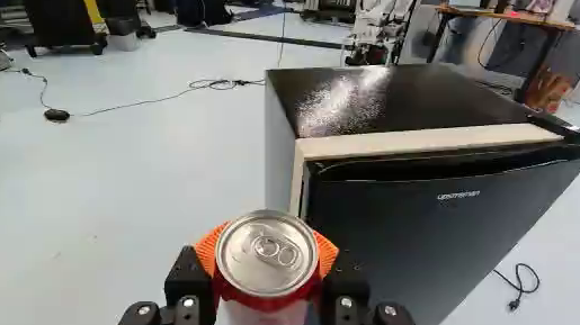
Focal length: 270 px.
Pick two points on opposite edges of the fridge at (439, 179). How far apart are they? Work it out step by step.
Physical size ≈ 57.2 cm
Opposite edges: (319, 68), (512, 246)
Size in pixels = √((512 − 319)² + (246 − 68)²) = 263 px
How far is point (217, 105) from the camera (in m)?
2.456
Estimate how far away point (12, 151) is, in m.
1.829
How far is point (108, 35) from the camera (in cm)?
396.7
